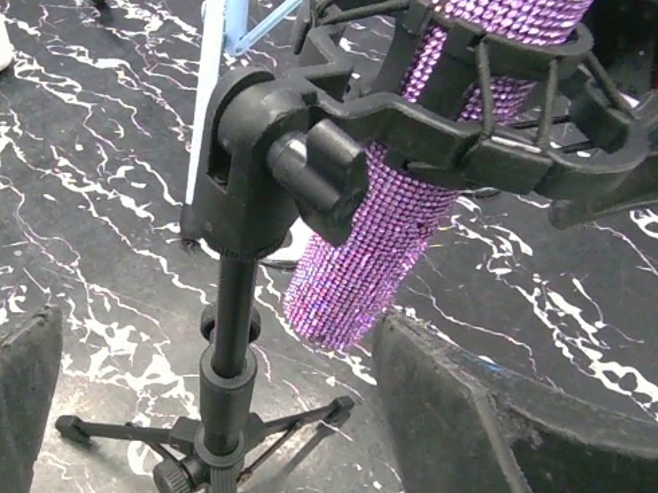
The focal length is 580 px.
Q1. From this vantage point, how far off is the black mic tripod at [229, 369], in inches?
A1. about 7.0 inches

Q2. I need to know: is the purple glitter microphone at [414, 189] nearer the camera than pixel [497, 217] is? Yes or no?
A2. yes

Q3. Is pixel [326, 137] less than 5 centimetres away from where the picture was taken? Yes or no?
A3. no

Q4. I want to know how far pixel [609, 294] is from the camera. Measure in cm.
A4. about 45.7 centimetres

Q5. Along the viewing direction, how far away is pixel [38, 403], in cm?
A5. about 12.2 centimetres

